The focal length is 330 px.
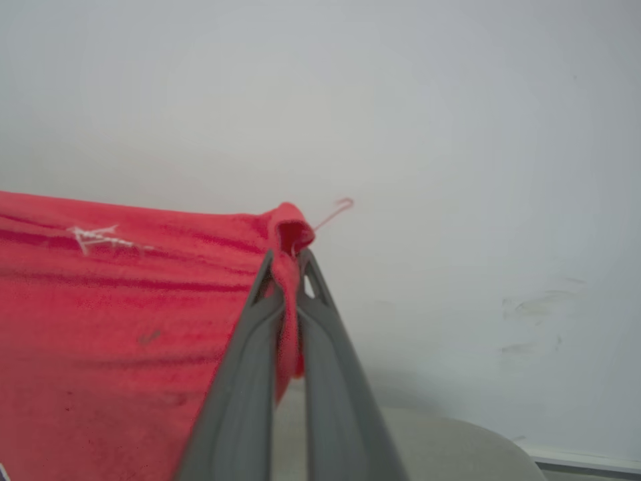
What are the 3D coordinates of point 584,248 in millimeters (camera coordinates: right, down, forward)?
(338, 11, 443)

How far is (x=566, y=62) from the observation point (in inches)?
12.96

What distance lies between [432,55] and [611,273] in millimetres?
388

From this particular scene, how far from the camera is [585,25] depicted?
31.1cm

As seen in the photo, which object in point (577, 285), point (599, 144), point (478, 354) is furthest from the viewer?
point (478, 354)

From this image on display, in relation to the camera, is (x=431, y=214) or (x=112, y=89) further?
(x=431, y=214)

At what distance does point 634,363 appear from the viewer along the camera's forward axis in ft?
1.691

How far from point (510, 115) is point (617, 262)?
0.270 meters

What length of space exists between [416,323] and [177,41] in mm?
477

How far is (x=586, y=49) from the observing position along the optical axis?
1.059 feet

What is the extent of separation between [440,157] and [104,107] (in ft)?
1.246

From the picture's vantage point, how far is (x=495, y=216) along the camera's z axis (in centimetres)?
41.6

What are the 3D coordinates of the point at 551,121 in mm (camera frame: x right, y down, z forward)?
(241, -124, 358)

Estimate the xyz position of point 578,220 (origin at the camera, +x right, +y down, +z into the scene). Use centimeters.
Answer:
(31.4, -2.5, 42.1)

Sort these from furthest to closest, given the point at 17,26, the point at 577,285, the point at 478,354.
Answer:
1. the point at 478,354
2. the point at 577,285
3. the point at 17,26

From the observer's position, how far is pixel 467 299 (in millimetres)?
486

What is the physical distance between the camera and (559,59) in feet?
1.075

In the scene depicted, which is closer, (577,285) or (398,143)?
(398,143)

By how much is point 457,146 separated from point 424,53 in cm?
10.3

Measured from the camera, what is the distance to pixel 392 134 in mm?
362

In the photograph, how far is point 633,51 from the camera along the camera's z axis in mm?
322

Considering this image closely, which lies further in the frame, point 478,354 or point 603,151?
point 478,354

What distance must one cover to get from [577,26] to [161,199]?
18.61 inches
